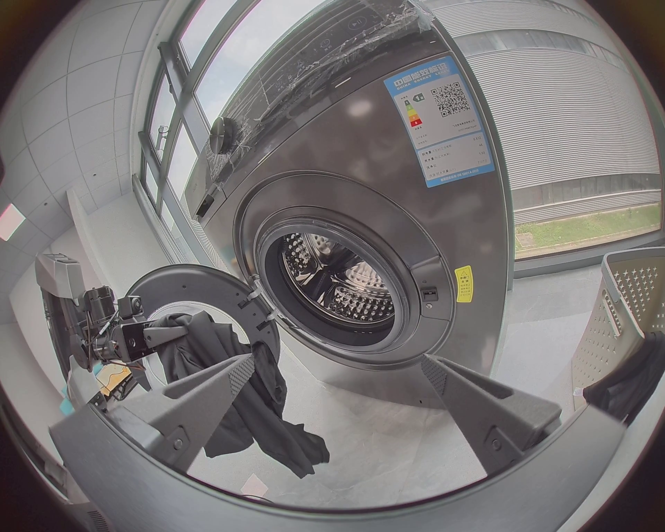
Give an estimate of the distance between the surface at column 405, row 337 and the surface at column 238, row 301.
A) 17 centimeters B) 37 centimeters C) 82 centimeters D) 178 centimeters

B

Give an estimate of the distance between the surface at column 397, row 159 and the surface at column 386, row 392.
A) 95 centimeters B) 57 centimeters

B

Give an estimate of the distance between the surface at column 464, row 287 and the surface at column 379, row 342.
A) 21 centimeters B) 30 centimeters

A

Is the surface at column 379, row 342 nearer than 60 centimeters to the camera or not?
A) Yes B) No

A

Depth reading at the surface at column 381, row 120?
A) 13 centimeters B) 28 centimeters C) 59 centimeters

A

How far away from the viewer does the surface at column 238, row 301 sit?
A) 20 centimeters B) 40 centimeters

B

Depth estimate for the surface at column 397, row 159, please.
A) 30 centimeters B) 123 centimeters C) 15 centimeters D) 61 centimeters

C

